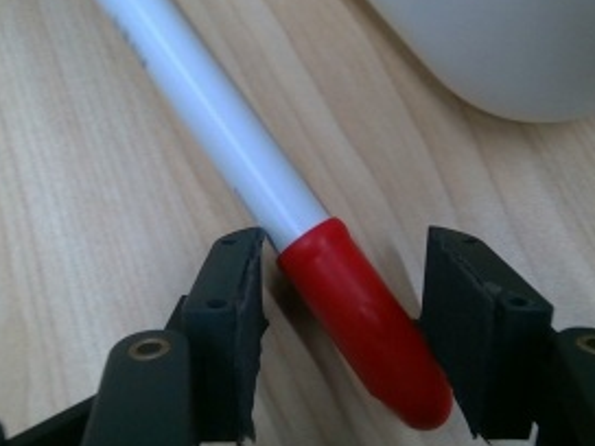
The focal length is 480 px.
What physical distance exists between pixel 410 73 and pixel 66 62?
8.8 centimetres

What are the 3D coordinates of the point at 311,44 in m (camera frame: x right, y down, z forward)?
(0.004, -0.047, 0.126)

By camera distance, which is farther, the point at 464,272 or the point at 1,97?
the point at 1,97

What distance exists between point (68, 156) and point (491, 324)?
0.101m

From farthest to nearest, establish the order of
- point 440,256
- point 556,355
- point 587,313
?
point 587,313 > point 440,256 > point 556,355

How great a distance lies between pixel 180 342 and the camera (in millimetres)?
66

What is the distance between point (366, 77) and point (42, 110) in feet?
0.268

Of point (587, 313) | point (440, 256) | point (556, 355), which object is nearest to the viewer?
point (556, 355)

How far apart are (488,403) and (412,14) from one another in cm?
8.0

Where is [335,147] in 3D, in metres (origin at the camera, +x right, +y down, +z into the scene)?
(0.010, -0.019, 0.120)

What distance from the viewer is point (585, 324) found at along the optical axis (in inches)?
4.44

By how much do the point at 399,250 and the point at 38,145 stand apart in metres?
0.091

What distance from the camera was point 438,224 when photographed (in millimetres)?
117

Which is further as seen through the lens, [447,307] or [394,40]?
[394,40]

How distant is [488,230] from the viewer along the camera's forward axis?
0.383ft

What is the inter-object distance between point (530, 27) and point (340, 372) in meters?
0.079

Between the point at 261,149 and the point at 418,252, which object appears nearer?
the point at 261,149

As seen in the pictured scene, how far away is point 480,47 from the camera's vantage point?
0.311 feet

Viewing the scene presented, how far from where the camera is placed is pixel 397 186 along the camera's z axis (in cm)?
11.8

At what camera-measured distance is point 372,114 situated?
122mm

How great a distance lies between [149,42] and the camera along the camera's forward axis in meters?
0.113

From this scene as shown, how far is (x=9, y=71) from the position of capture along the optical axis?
12.0cm

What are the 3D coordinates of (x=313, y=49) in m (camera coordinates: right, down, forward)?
(0.004, -0.046, 0.125)
